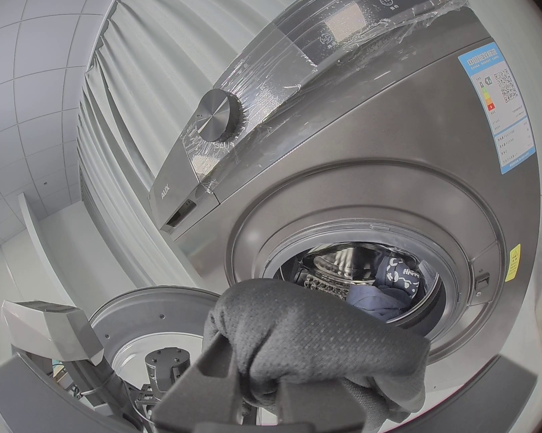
| pixel (238, 140) depth estimate (centimeters) | 17.6 |
| distance from camera to pixel (178, 176) (centimeters) | 24.9 |
| 3D distance between pixel (238, 140) and pixel (310, 113) (centimeters) | 7.8 |
| camera-to-pixel (127, 166) distance (centimeters) | 107.5 |
| sensor-to-pixel (310, 113) distance (centimeters) | 14.3 |
| range pixel (178, 176) to pixel (264, 186) (centimeters) | 15.0 |
| pixel (250, 268) range from camera (centimeters) | 29.7 |
